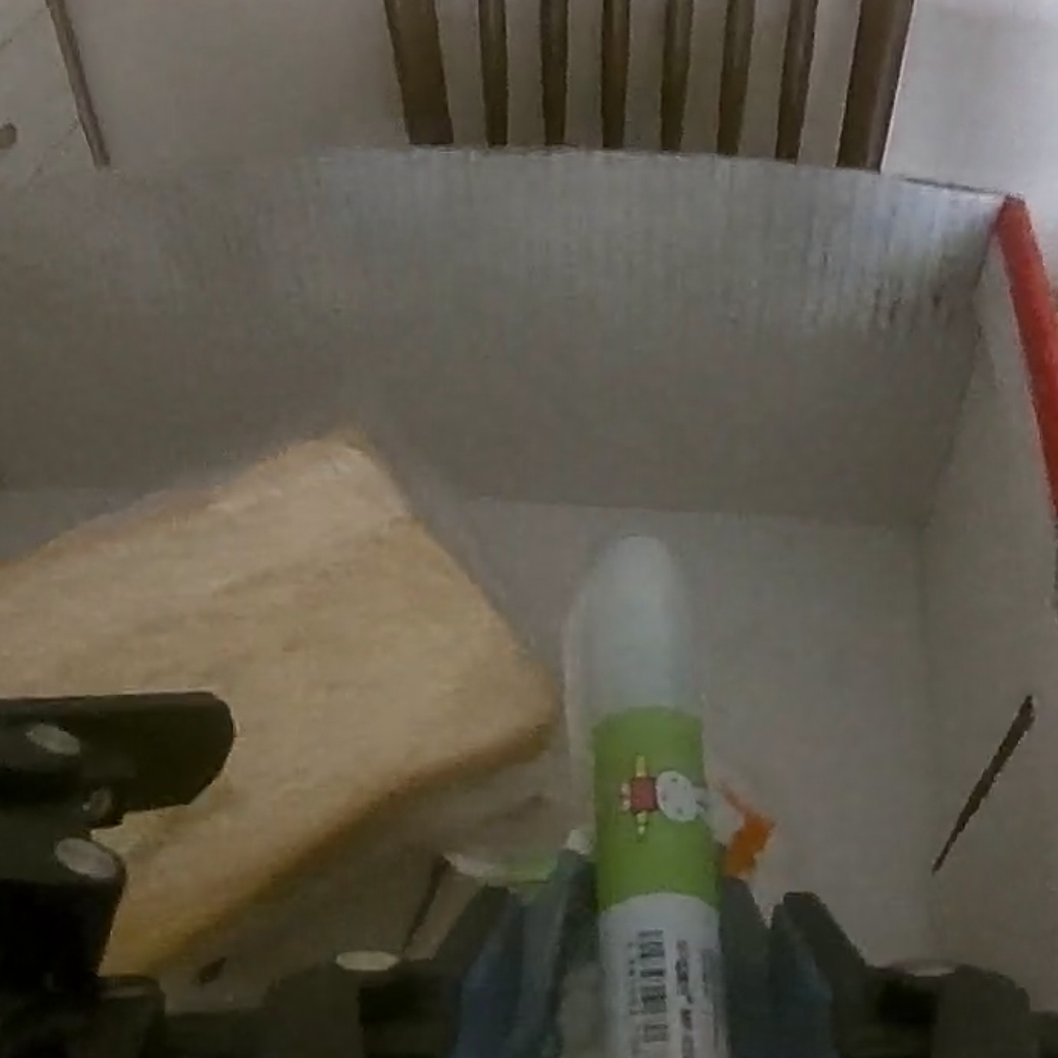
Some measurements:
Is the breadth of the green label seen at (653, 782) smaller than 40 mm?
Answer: yes
